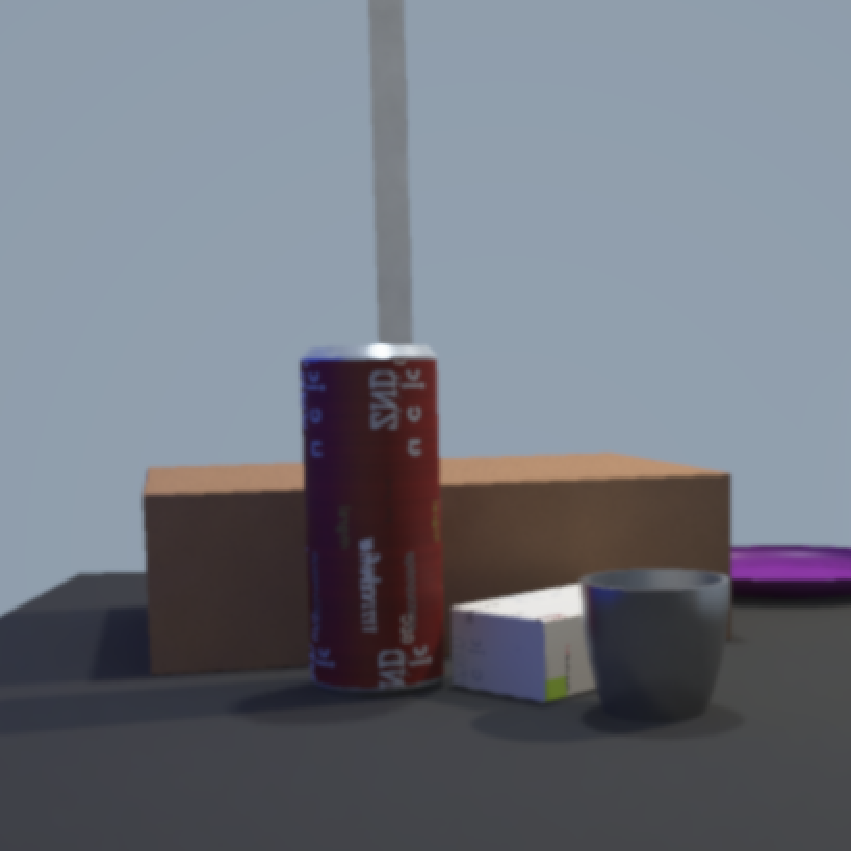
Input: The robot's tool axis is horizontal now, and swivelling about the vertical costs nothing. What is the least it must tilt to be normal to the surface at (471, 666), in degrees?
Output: 0
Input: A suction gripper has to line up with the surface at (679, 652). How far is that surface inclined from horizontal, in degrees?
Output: 82
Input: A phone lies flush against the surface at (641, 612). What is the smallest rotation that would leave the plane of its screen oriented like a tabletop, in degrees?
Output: 88
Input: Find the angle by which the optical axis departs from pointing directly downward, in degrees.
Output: 88
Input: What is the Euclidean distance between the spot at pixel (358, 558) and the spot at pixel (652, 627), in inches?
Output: 4.6
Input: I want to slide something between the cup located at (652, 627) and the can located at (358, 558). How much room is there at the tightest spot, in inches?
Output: 2.5
